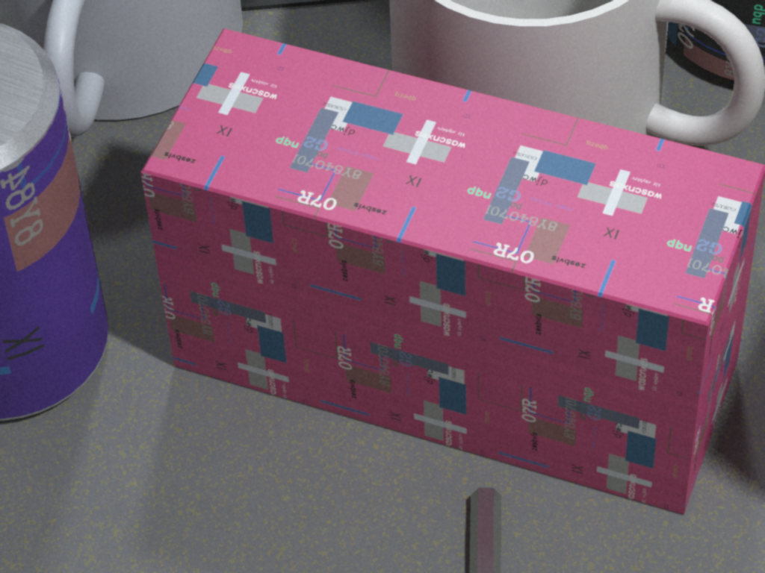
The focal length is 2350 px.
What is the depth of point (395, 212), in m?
0.671
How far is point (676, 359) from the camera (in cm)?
66.0
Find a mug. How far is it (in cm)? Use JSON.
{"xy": [122, 50], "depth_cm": 79.8}
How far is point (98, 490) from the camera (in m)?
0.732
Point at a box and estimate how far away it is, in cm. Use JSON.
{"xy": [454, 264], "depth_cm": 66.3}
